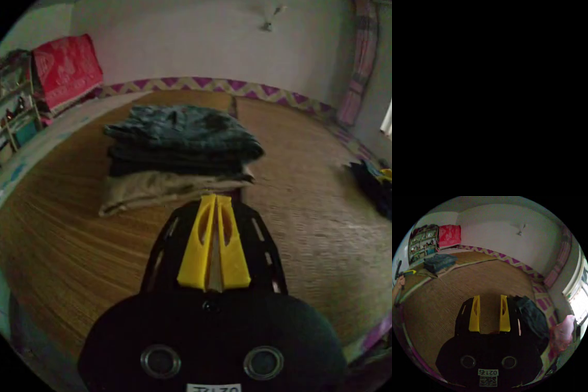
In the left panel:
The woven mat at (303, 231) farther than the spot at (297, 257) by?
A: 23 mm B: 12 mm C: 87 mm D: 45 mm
D: 45 mm

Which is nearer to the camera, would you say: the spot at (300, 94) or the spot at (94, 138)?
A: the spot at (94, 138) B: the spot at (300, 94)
A: the spot at (94, 138)

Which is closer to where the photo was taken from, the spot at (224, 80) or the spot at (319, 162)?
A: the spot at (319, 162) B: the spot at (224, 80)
A: the spot at (319, 162)

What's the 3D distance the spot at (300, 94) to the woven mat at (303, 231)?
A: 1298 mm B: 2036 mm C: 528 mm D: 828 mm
B: 2036 mm

